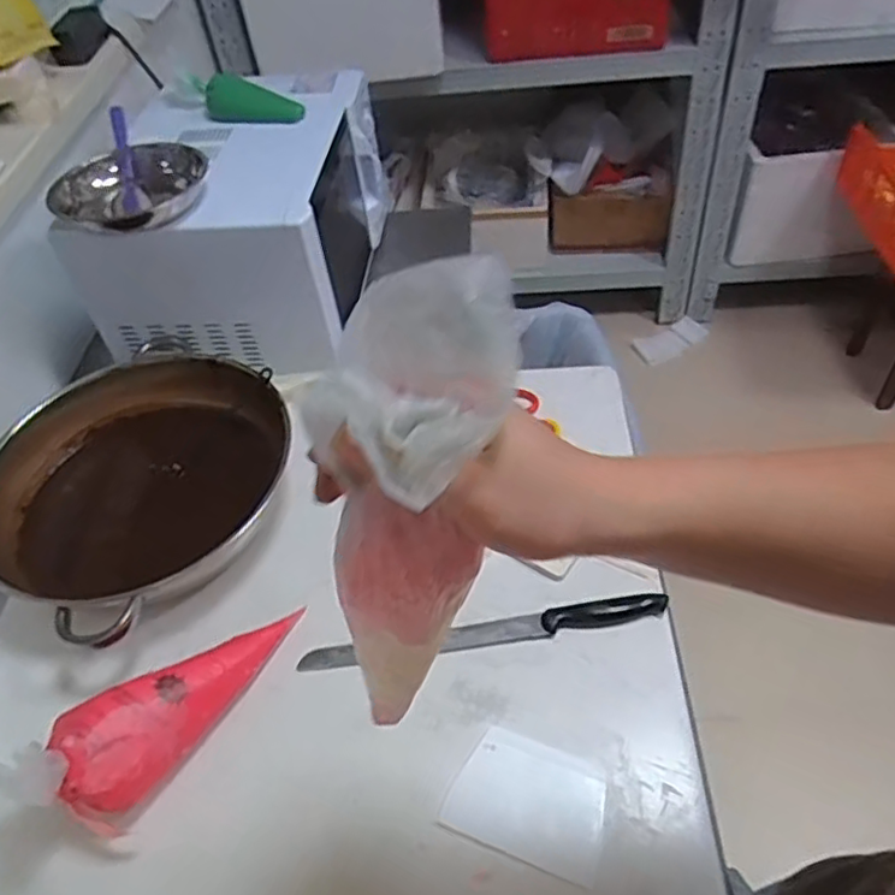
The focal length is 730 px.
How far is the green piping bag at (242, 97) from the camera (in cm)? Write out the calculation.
Endpoints: (168, 97), (299, 102)
True size ≈ 19.0 cm
Size in the image = √((299 - 168)² + (102 - 97)²) = 131 px
Distance = focal length × true size / size in the image = 730 × 19.0 / 131 = 105.9 cm
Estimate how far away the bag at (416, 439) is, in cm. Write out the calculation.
Endpoints: (464, 257), (374, 724)
True size ≈ 23.6 cm
Size in the image = √((464 - 374)² + (724 - 257)²) = 476 px
Distance = focal length × true size / size in the image = 730 × 23.6 / 476 = 36.2 cm
